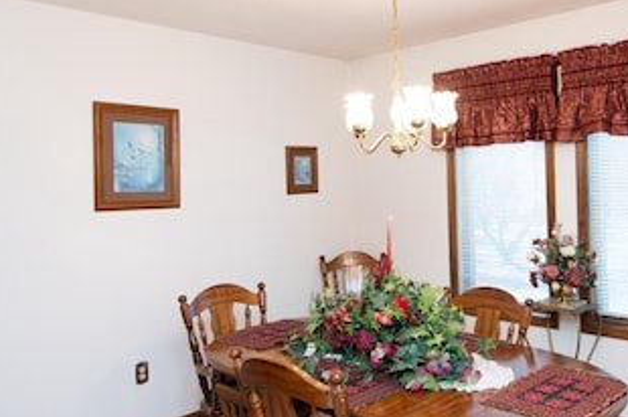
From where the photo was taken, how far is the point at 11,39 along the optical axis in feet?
10.6

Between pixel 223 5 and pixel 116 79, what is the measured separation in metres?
0.78

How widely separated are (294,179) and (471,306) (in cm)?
191

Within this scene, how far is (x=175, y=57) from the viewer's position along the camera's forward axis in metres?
3.86

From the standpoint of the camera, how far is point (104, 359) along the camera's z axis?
3.59 m

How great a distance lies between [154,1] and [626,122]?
2.60m

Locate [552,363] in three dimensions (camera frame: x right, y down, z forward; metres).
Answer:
(0.95, 0.61, 2.39)

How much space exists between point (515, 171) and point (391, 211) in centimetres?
106

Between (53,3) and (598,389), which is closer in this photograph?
(598,389)

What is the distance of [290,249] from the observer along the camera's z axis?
4.49m

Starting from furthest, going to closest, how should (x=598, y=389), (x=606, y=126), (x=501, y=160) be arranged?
(x=501, y=160) → (x=606, y=126) → (x=598, y=389)

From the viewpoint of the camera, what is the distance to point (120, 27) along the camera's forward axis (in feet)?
11.9

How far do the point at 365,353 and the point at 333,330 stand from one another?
0.49 ft

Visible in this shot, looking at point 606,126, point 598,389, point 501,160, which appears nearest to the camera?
point 598,389

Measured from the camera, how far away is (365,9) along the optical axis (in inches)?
133

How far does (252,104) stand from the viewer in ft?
14.0

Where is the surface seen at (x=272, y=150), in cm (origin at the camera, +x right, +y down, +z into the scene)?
(-27, -41, 438)

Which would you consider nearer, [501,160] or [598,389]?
[598,389]

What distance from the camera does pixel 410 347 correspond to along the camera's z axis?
222 centimetres

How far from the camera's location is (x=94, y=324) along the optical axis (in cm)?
355

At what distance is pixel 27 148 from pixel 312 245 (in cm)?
204

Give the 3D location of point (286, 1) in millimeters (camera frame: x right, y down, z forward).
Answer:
(-134, -1099, 3249)
